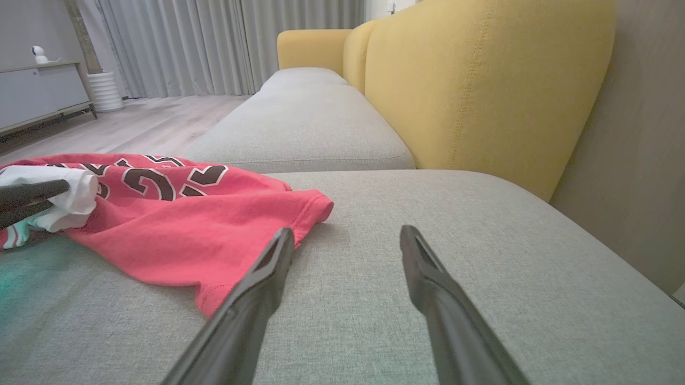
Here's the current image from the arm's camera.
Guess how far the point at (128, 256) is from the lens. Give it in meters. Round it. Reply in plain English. Measured from the camera, the point at (128, 256) is 0.21 m away.
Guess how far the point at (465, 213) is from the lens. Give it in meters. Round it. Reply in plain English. Measured from the camera, the point at (465, 213) is 0.31 m away.
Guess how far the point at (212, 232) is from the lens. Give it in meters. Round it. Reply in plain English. Measured from the camera, the point at (212, 232) is 0.21 m away.
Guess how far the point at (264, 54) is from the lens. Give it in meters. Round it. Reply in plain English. Measured from the camera, the point at (264, 54) is 3.16 m away.
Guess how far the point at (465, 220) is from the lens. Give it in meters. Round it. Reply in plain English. Measured from the camera, the point at (465, 220) is 0.30 m away.
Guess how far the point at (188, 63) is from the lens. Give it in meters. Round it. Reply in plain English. Measured from the camera, the point at (188, 63) is 3.14 m away.
